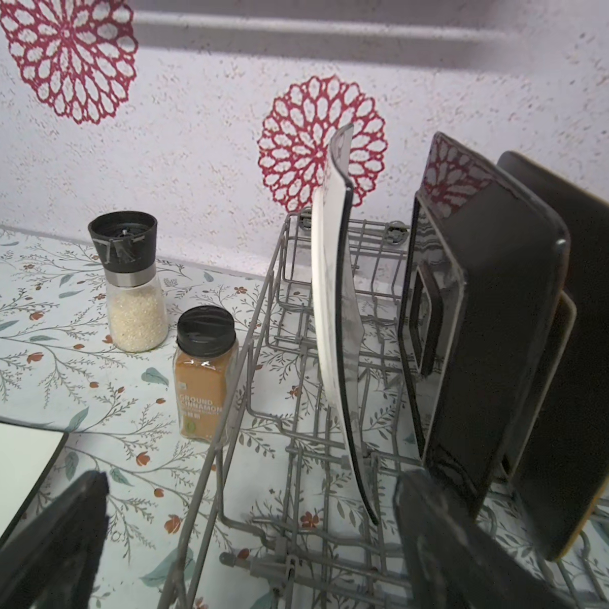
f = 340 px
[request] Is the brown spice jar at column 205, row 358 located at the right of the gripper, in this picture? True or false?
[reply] false
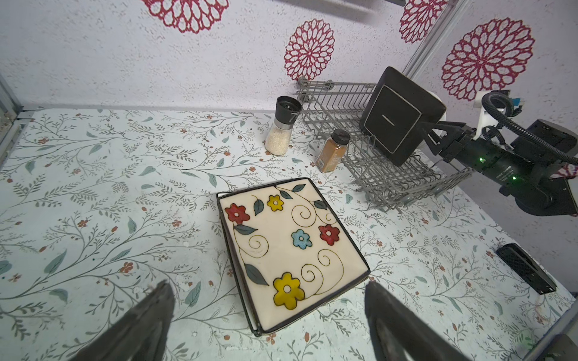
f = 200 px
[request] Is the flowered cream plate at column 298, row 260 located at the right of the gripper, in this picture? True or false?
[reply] true
